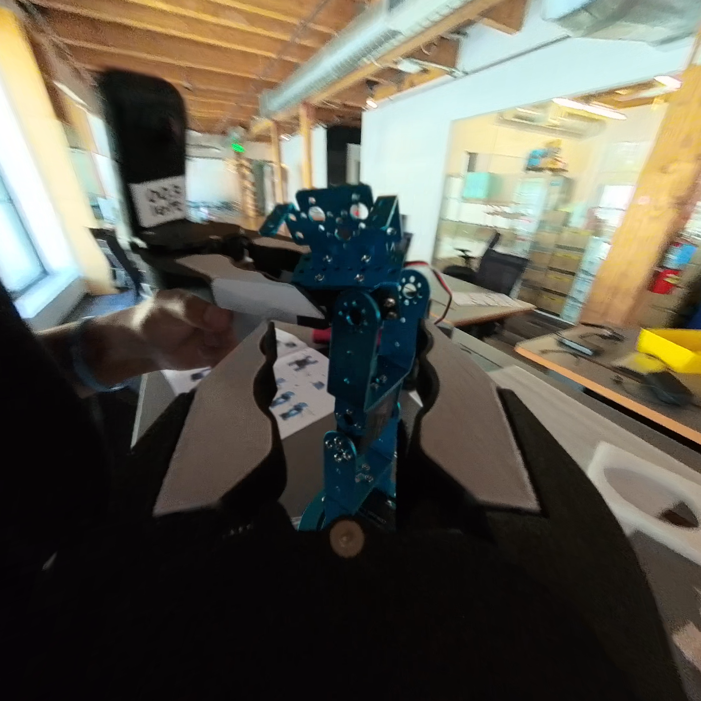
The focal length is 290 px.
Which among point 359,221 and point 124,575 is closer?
point 124,575

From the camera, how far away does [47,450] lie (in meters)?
0.213

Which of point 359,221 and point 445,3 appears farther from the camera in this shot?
point 445,3

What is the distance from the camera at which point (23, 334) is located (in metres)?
0.213

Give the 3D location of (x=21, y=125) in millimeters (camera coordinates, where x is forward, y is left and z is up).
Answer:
(3134, 3507, 2398)

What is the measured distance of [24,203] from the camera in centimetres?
337.8

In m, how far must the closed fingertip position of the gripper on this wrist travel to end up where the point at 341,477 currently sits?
0.105

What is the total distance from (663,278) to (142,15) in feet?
20.339

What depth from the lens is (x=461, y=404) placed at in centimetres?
8.4

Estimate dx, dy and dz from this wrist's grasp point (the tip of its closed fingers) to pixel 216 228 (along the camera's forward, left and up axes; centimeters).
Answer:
(6.6, 9.9, 7.6)

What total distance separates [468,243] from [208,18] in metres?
4.502

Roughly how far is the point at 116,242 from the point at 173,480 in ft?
10.633

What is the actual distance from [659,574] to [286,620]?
454 millimetres

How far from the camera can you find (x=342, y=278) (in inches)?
5.59

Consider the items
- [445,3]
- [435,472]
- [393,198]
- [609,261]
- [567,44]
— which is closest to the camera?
[435,472]

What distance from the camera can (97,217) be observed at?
396.1 centimetres

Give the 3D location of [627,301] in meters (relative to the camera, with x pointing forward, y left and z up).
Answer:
(2.011, -1.893, 0.336)

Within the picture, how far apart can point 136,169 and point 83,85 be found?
7.545 m

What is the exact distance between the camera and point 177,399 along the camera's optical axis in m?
0.086

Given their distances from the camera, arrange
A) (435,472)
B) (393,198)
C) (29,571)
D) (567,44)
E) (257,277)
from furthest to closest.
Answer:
(567,44) > (29,571) > (257,277) > (393,198) > (435,472)

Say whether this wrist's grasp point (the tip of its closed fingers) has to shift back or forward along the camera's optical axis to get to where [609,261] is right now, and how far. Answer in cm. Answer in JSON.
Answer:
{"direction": "forward", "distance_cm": 191.1}

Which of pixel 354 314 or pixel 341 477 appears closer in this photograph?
pixel 354 314

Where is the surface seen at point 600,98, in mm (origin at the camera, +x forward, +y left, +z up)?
(3135, -2668, 2691)

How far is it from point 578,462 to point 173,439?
0.523 metres

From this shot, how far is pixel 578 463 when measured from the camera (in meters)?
0.419

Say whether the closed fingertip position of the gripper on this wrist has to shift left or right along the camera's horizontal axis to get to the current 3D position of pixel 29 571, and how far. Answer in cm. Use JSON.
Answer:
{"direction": "left", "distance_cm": 20.2}

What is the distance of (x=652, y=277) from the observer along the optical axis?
1.952 meters
